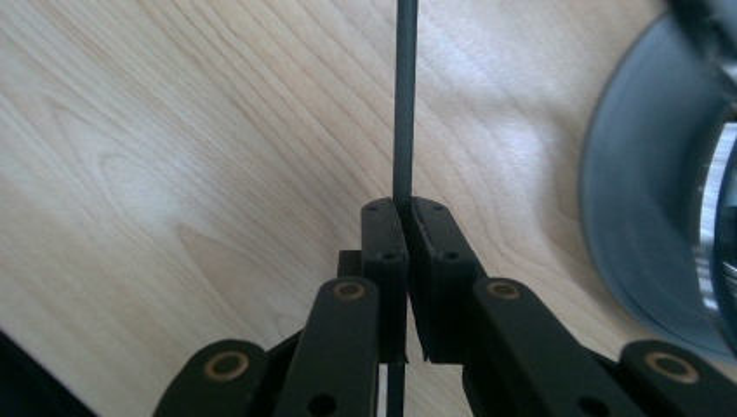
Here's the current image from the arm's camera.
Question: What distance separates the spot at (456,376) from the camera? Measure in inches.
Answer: About 6.6 inches from the camera.

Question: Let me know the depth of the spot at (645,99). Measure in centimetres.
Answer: Somewhere near 13.7 centimetres.

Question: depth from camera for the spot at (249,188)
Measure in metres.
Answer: 0.156 metres, roughly.

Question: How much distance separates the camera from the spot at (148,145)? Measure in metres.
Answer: Somewhere near 0.154 metres.

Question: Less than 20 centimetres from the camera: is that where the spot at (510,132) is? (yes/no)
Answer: yes

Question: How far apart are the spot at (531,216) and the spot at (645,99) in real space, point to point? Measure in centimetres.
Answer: Roughly 5.8 centimetres.

